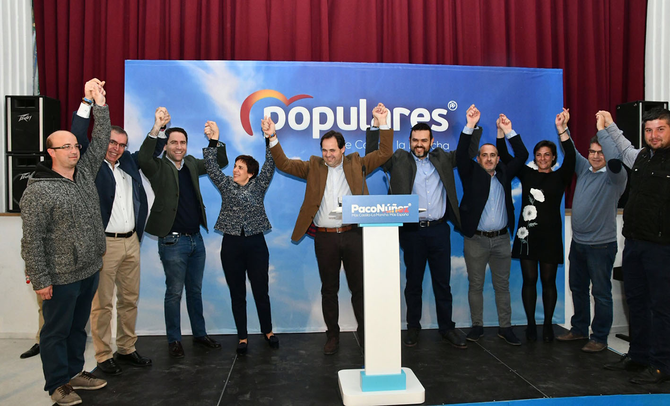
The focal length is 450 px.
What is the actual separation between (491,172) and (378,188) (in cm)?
100

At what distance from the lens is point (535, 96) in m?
4.28

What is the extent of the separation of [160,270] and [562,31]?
5.11 m

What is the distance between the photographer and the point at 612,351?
11.7ft

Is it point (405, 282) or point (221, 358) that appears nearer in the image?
point (221, 358)

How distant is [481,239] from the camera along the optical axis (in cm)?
384

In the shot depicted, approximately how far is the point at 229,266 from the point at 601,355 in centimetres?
301

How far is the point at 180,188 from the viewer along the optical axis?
3.60 m

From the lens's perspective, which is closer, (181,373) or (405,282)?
(181,373)

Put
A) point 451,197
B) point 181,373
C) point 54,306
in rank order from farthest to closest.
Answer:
point 451,197
point 181,373
point 54,306

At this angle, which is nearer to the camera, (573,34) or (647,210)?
(647,210)

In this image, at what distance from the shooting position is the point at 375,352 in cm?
270

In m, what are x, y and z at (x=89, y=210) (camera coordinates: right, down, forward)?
(-1.54, 0.05, 2.80)

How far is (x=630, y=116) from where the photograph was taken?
15.2 ft

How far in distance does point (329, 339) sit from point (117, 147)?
219 centimetres

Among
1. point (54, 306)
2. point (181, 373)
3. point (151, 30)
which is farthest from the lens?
point (151, 30)

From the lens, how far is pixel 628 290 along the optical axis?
10.5 feet

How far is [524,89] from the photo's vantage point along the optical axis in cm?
427

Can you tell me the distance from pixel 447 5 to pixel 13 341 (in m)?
5.63

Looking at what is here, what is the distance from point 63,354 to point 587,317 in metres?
3.96

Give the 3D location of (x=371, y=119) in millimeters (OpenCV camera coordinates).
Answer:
(341, -774, 4133)

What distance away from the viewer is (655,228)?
291 cm

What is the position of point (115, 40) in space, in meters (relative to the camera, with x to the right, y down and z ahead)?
(-2.40, -1.77, 4.87)
